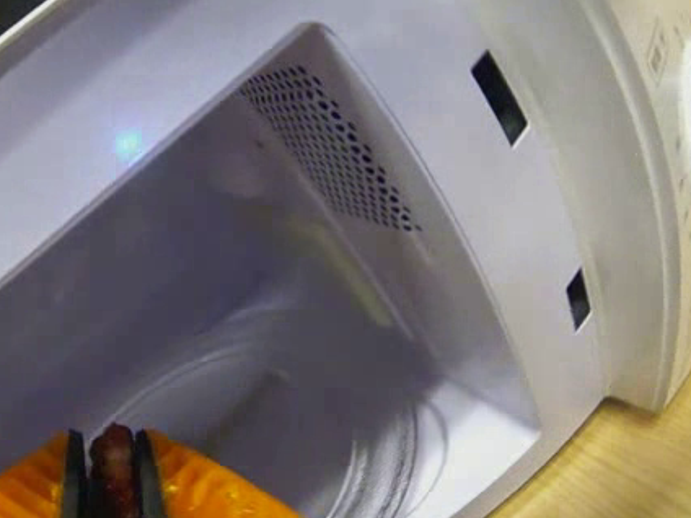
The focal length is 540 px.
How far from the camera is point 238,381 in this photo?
0.923 feet

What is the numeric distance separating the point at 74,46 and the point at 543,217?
107 mm

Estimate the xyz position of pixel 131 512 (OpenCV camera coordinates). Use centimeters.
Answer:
(-4.1, 6.8, 10.2)

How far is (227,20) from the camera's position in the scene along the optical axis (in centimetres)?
7.2

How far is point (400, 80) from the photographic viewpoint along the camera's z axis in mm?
91

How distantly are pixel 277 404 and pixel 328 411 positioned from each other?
0.03m

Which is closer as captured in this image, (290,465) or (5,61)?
(5,61)

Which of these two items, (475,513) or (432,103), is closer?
(432,103)

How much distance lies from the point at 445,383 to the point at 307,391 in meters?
0.08

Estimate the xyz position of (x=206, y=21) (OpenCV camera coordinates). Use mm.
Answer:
(-18, -41, 70)

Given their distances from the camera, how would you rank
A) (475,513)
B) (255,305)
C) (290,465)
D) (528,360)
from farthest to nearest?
(255,305) > (290,465) > (475,513) > (528,360)

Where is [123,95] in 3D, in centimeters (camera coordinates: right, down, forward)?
(-3.1, -2.7, 6.6)

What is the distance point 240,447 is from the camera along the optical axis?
254 mm

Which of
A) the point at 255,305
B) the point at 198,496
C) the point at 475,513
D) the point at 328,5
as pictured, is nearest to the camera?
the point at 328,5

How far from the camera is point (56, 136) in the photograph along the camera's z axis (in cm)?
6.4

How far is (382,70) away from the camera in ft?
0.29

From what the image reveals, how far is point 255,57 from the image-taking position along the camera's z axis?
0.248ft

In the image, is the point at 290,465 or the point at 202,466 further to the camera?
the point at 290,465

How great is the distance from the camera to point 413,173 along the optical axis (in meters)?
0.10

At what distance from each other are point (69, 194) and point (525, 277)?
10.5 centimetres

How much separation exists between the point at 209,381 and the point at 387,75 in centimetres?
24.3

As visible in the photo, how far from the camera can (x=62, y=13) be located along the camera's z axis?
0.196ft

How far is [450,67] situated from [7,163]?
0.08 m
